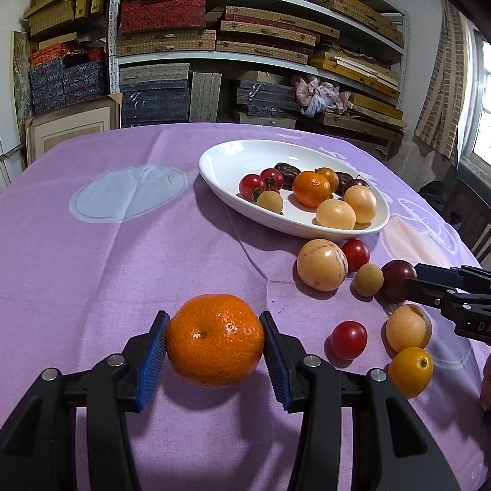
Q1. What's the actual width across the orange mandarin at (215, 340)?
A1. The orange mandarin at (215, 340): about 0.046 m.

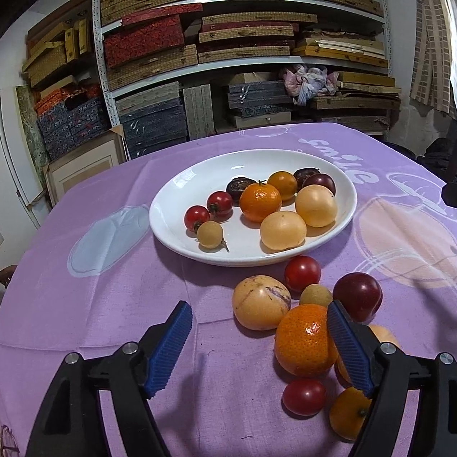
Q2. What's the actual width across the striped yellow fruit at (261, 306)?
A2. The striped yellow fruit at (261, 306): about 0.044 m.

